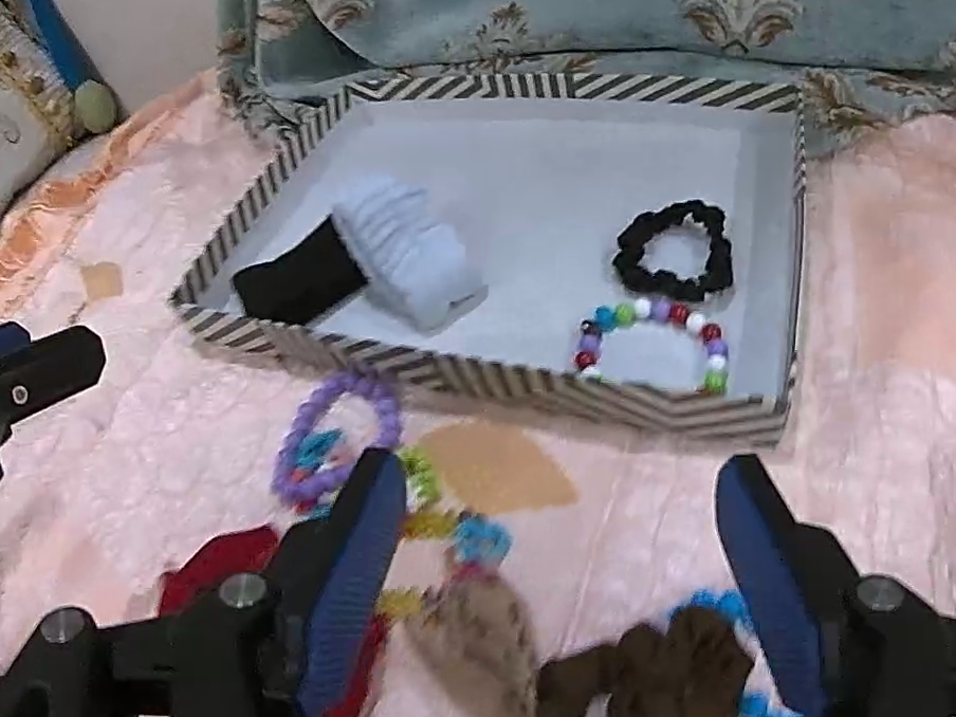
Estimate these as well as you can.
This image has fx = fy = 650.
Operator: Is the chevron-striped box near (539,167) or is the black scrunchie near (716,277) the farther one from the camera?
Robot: chevron-striped box
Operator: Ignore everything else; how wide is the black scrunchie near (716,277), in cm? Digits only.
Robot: 5.9
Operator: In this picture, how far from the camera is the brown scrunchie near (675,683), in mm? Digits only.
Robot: 164
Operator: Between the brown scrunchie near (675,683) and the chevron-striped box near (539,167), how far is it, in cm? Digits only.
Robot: 30.7
